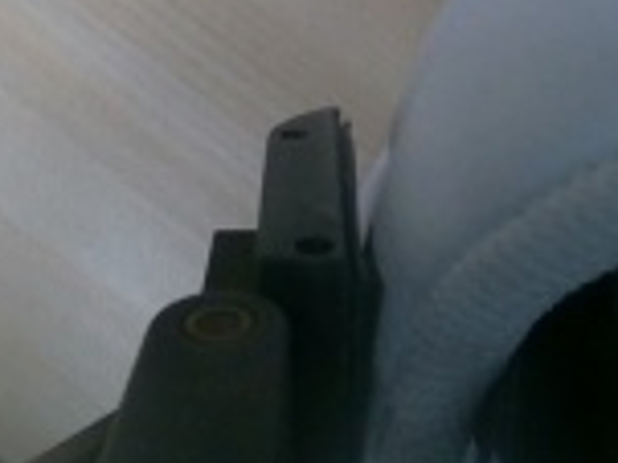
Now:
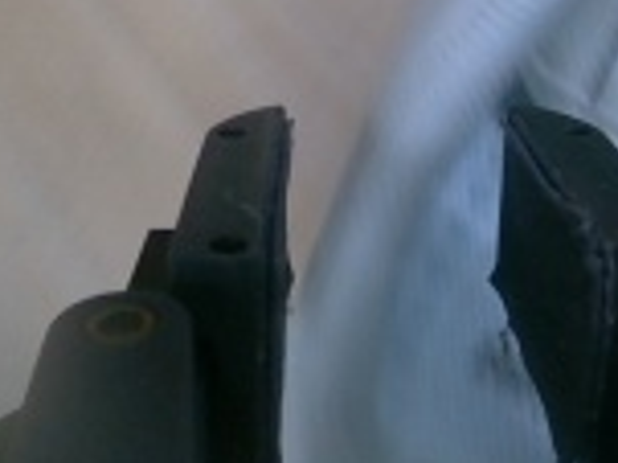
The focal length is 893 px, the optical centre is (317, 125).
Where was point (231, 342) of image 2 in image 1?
on the gripper
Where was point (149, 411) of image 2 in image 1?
on the gripper
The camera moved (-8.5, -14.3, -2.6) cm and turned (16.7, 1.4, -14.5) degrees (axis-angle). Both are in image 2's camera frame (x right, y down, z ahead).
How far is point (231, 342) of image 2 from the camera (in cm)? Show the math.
Match in image 1: it moves with the camera, so can't triangulate
Estimated depth ≈ 7.8 cm
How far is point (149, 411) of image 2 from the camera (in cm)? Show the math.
Match in image 1: it moves with the camera, so can't triangulate
Estimated depth ≈ 6.3 cm
